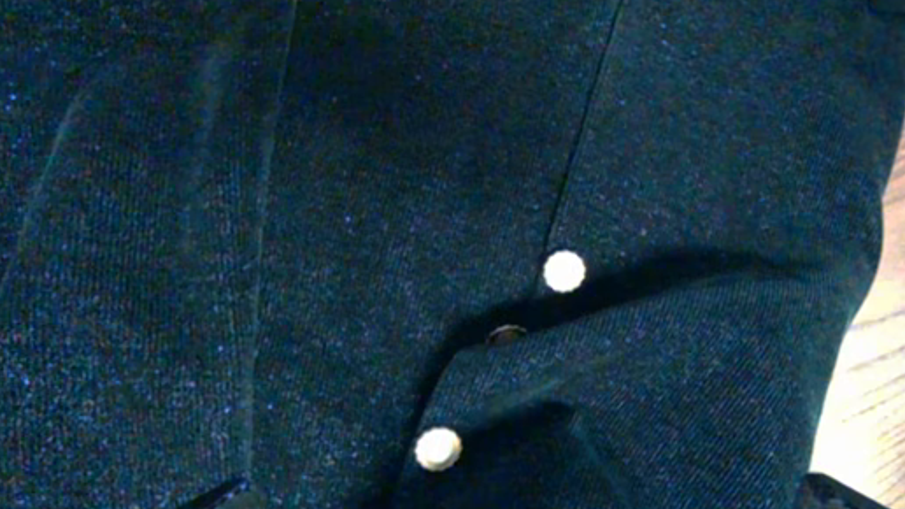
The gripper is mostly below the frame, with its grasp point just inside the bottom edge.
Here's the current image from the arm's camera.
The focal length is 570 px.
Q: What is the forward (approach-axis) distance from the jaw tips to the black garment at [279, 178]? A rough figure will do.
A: ~23 centimeters.
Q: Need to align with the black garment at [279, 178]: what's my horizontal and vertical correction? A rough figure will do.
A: Left 12 centimeters and up 0 centimeters.
